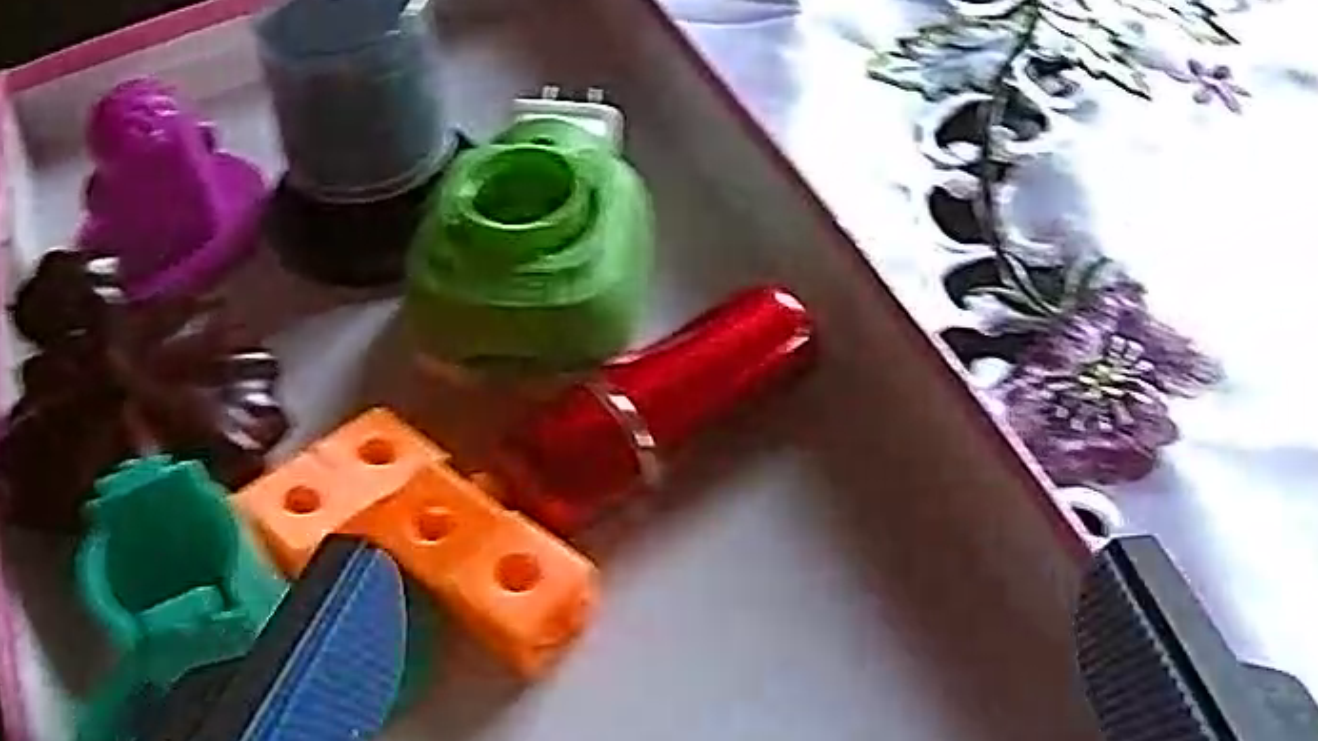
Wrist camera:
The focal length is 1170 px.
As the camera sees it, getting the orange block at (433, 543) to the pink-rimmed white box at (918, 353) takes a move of 94 mm right, 33 mm up and 30 mm forward.
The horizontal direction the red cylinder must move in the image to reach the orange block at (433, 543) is left.
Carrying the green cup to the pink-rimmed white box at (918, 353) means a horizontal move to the right in the frame.
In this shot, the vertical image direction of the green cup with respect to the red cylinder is up.
